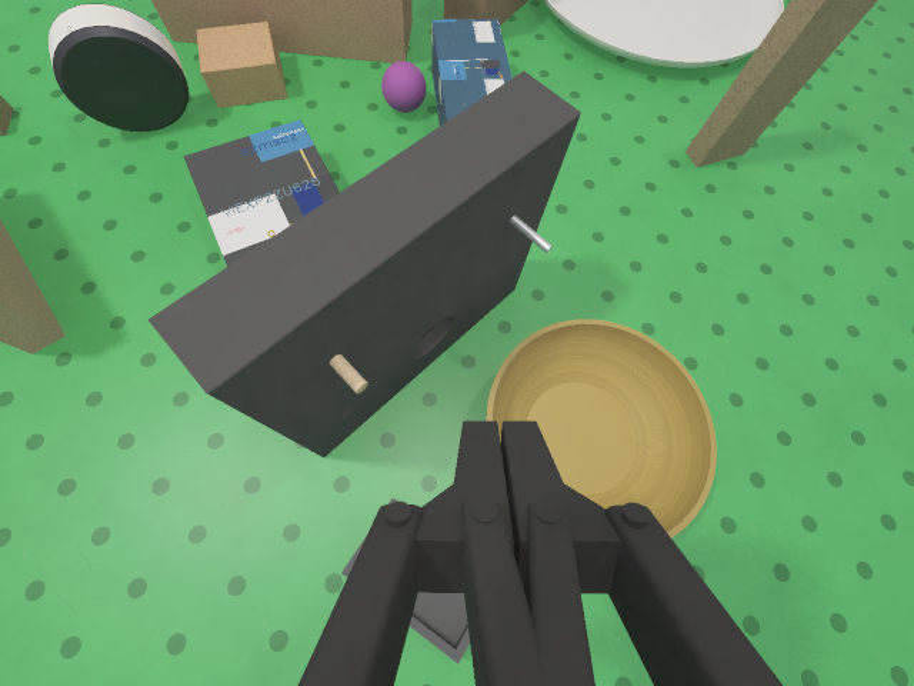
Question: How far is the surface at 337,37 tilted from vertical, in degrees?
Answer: 0

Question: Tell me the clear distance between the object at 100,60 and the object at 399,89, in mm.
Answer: 158

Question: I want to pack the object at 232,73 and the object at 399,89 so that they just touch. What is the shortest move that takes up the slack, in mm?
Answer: 89

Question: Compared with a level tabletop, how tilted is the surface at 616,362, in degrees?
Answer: 48

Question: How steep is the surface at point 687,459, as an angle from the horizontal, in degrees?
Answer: 60

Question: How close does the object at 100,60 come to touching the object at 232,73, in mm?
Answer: 12

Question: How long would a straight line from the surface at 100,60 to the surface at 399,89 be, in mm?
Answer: 219

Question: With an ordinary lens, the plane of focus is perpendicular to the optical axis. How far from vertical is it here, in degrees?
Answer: 68

